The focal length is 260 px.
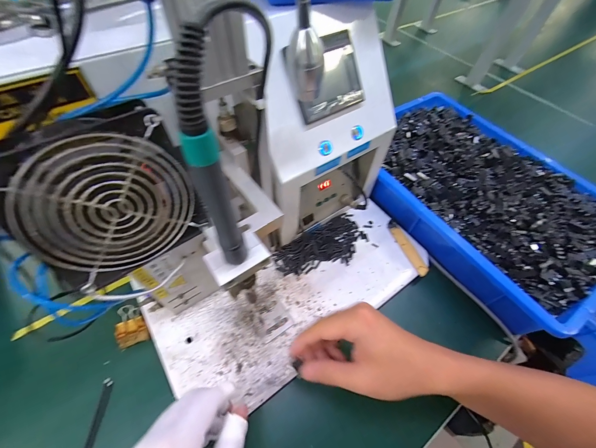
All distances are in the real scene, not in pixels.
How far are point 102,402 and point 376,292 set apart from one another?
0.370m

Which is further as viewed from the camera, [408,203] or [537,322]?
[408,203]

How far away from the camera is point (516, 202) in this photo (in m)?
0.424

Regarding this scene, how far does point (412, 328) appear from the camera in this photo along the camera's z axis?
397mm

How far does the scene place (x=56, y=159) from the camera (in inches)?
6.66

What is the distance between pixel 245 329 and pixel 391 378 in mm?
185

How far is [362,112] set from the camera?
33.1 centimetres

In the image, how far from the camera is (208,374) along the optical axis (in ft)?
1.040

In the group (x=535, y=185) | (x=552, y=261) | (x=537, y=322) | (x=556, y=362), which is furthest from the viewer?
(x=556, y=362)

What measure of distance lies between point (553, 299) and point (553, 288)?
0.046ft

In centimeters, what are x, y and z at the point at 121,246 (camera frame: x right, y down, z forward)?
(-14.8, 1.9, 22.1)

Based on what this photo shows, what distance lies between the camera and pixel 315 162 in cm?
30.8

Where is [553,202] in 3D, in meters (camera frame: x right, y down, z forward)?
(0.404, -0.034, 0.419)

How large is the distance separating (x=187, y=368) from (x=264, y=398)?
3.92 inches

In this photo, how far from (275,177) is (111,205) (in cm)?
15.3

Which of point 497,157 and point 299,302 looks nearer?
point 299,302

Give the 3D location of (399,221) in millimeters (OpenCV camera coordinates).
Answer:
(174, -5, 453)

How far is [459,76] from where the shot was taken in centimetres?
79.3

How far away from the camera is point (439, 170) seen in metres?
0.464

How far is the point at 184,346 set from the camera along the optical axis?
1.100 ft

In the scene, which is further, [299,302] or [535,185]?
[535,185]

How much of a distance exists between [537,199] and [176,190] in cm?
52.7

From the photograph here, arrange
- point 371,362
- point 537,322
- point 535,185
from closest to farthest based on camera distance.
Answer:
1. point 371,362
2. point 537,322
3. point 535,185
